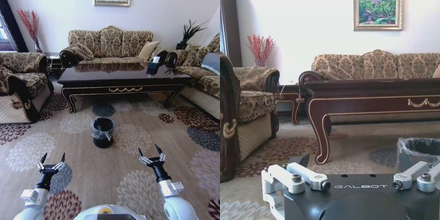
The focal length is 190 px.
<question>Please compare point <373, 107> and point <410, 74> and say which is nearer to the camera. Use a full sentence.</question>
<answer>Weighing point <373, 107> against point <410, 74> for camera distance, the nearer is point <373, 107>.</answer>
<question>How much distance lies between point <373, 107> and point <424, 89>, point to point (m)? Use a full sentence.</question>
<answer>The vector from point <373, 107> to point <424, 89> has a length of 0.33 m.</answer>
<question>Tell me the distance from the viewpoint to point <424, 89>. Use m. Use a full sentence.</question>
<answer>The range from the camera to point <424, 89> is 1.13 m.</answer>
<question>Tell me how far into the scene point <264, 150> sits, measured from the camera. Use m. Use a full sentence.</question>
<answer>The distance from the camera to point <264, 150> is 1.52 m.</answer>
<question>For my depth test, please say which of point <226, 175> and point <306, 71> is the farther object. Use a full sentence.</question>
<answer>Checking point <226, 175> against point <306, 71>, the farther from the camera turns out to be point <306, 71>.</answer>
